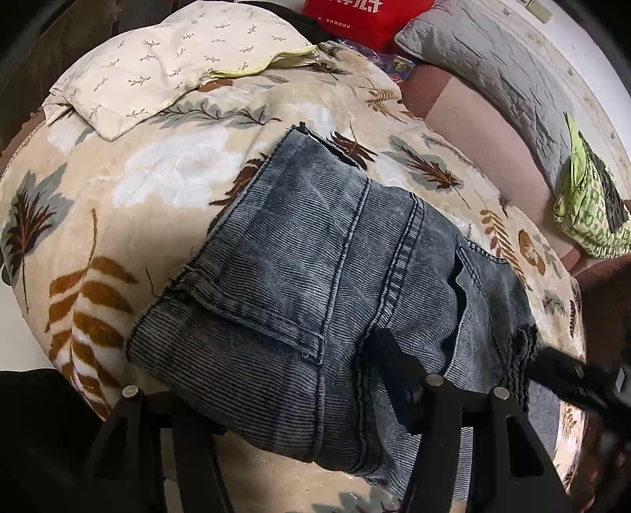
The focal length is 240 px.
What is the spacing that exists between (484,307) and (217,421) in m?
0.21

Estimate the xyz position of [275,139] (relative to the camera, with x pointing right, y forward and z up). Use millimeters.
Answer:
(-32, 175, 107)

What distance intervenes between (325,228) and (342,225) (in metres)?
0.01

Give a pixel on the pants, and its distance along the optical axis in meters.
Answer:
(315,276), 0.124 meters

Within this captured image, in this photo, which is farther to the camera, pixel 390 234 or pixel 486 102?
pixel 486 102

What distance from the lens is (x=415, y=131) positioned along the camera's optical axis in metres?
0.36

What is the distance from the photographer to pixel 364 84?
400 millimetres

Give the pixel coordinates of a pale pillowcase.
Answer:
[166, 67]

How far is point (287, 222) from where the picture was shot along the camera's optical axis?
131 millimetres

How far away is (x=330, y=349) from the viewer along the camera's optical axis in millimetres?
106

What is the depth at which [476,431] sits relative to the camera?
0.184ft

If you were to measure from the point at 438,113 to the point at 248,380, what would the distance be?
665 mm

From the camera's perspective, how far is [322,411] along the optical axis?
0.08 meters

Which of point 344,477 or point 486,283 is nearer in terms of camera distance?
point 344,477

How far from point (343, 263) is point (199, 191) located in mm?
108

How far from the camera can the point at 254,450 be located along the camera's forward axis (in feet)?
0.32

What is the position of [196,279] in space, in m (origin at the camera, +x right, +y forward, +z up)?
(-0.052, 0.098, -0.004)

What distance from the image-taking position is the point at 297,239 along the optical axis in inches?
5.09

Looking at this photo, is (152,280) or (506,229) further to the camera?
(506,229)
